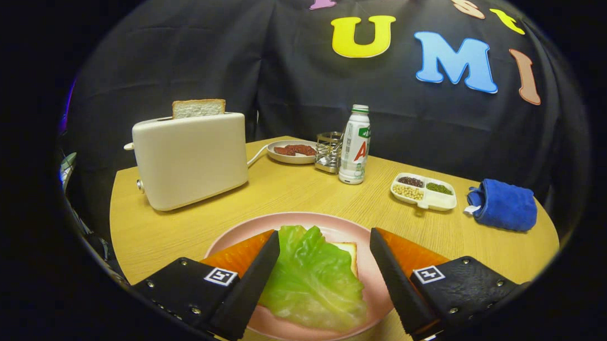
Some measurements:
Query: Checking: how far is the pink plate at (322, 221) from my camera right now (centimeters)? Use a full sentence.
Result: Relative to the camera, the pink plate at (322, 221) sits at a depth of 23.9 centimeters.
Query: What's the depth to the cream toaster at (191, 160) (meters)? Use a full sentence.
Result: From the viewpoint of this photo, the cream toaster at (191, 160) is 0.244 meters away.
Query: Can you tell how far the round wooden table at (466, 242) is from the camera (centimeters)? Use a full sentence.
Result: Relative to the camera, the round wooden table at (466, 242) sits at a depth of 20.3 centimeters.
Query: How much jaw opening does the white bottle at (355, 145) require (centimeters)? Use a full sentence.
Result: The white bottle at (355, 145) is approximately 6.0 centimeters in width.
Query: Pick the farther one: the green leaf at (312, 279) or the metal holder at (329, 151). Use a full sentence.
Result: Of the pair the green leaf at (312, 279) and the metal holder at (329, 151), the one farther out is the metal holder.
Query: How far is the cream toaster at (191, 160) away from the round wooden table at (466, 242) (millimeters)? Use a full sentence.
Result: A straight line from the cream toaster at (191, 160) to the round wooden table at (466, 242) would be 486 millimeters long.
